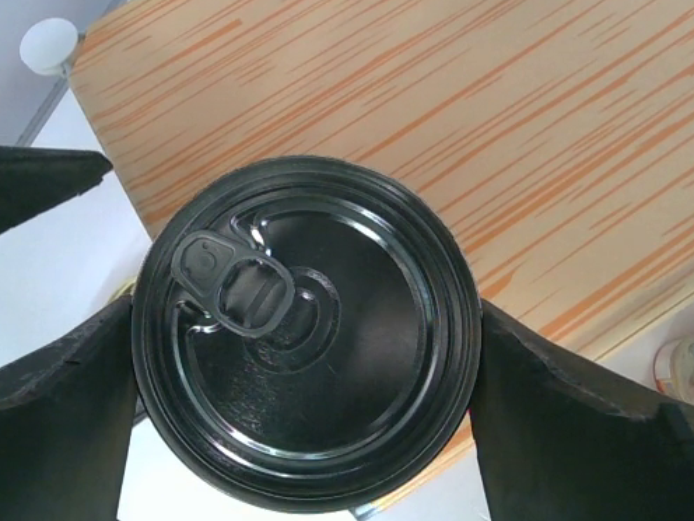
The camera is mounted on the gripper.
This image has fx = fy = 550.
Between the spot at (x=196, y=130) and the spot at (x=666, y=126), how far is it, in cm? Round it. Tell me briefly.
Straight-line distance, the spot at (x=666, y=126) to the spot at (x=196, y=130): 23 cm.
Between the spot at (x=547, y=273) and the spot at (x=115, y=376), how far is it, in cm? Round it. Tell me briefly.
Straight-line distance, the spot at (x=115, y=376) to the spot at (x=547, y=273): 19 cm.
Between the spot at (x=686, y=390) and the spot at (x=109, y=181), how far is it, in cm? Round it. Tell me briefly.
Straight-line distance, the spot at (x=109, y=181) to the spot at (x=686, y=390): 62 cm.
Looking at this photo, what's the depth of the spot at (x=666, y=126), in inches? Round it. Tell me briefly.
The spot at (x=666, y=126) lies at roughly 10 in from the camera.
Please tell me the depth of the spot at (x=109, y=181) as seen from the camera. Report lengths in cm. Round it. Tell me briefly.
From where the picture was taken, the spot at (x=109, y=181) is about 63 cm away.
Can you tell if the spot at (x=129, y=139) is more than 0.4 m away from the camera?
No.
